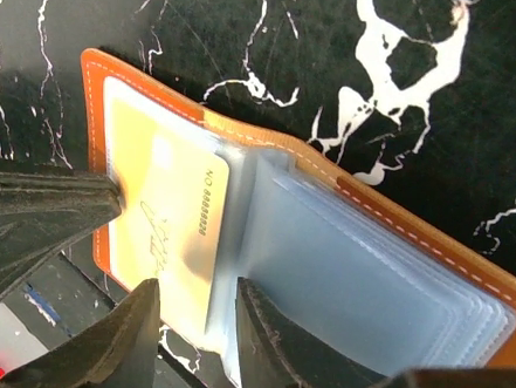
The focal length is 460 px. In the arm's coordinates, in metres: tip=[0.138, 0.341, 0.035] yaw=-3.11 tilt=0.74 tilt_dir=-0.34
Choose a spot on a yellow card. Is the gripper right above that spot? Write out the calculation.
Yellow card: pixel (166, 168)
Going straight down, the gripper lands at: (211, 278)
Error right in the picture ≈ -0.021 m
Error up in the picture ≈ 0.034 m
Picture right, in the arm's axes = (cos(yaw), sin(yaw)) = (cos(-3.11), sin(-3.11)) = (-1.000, -0.032)
Picture up, in the arm's axes = (-sin(yaw), cos(yaw)) = (0.032, -1.000)
Move = error right * picture right + error up * picture up = -0.021 * (-1.000, -0.032) + 0.034 * (0.032, -1.000) = (0.022, -0.033) m
Goal = tip + move = (0.138, 0.341) + (0.022, -0.033) = (0.160, 0.308) m
Length of the move = sqrt(0.022^2 + (-0.033)^2) = 0.040 m
Lined up (within 0.02 m)? 0.040 >= 0.02, so no
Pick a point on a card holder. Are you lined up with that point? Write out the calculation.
Card holder: pixel (363, 273)
Going straight down, the gripper lands at: (211, 278)
Error right in the picture ≈ 0.048 m
Error up in the picture ≈ 0.032 m
Picture right, in the arm's axes = (cos(yaw), sin(yaw)) = (cos(-3.11), sin(-3.11)) = (-1.000, -0.032)
Picture up, in the arm's axes = (-sin(yaw), cos(yaw)) = (0.032, -1.000)
Move = error right * picture right + error up * picture up = 0.048 * (-1.000, -0.032) + 0.032 * (0.032, -1.000) = (-0.047, -0.034) m
Goal = tip + move = (0.138, 0.341) + (-0.047, -0.034) = (0.091, 0.307) m
Length of the move = sqrt((-0.047)^2 + (-0.034)^2) = 0.058 m
Lined up (within 0.02 m)? 0.058 >= 0.02, so no
